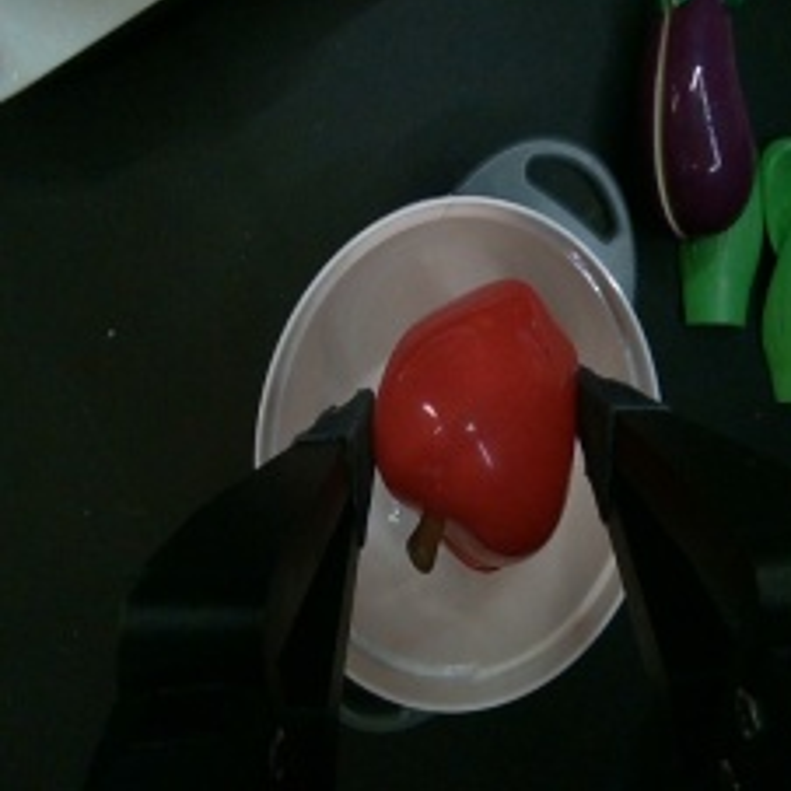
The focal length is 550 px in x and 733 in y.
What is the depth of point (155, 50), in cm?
17.9
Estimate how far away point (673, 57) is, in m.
0.18
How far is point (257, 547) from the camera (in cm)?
7.9
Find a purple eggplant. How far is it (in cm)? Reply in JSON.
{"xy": [698, 124], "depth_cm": 18.4}
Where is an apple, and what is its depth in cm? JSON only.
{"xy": [460, 460], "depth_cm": 11.7}
